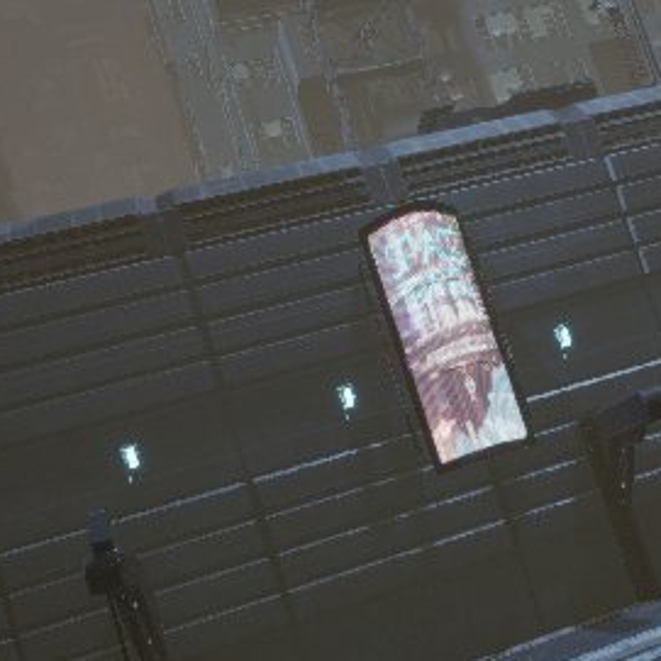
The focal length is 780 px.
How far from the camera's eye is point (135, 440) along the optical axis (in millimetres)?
19202

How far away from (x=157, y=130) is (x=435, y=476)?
58014 mm

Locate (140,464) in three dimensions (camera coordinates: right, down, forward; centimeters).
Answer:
(-449, 337, 1891)

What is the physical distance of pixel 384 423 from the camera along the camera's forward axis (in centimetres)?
1984

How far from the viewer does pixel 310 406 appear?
65.0 ft

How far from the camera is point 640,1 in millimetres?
42520

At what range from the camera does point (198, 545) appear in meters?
18.3

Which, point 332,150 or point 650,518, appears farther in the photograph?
point 332,150

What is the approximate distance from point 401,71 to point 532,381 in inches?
818

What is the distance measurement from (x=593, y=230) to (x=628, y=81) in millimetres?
25706

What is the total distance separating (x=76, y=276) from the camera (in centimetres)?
2061

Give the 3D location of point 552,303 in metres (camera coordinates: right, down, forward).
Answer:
(6.13, -0.58, 21.28)

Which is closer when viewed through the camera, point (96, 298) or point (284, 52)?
point (96, 298)

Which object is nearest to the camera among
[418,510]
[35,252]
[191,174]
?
[418,510]

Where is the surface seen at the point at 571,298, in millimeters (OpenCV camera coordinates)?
(6698, -723, 21385)

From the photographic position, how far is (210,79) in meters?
42.1

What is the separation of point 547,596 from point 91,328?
13.2 meters

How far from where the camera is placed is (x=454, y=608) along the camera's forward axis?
18.5m

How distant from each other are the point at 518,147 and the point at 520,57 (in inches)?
781

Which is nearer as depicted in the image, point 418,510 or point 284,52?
point 418,510

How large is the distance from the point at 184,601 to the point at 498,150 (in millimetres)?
14767

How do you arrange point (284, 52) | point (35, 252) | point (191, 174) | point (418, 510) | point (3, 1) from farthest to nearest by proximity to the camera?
point (3, 1), point (191, 174), point (284, 52), point (35, 252), point (418, 510)

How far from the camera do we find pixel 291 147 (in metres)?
37.9
